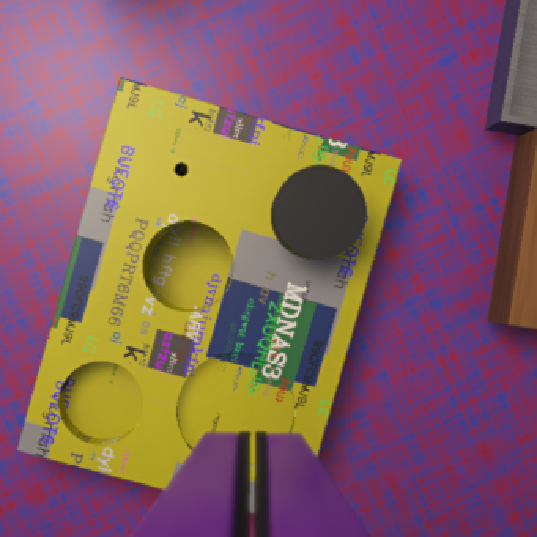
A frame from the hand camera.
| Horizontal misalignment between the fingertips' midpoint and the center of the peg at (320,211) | 6 centimetres |
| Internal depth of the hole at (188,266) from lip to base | 2 centimetres |
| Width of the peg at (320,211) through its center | 3 centimetres |
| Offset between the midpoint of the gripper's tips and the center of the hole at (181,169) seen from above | 7 centimetres |
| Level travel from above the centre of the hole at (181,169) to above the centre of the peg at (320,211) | 5 centimetres |
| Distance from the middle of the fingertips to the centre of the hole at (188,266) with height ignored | 4 centimetres |
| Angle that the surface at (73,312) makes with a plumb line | 90° |
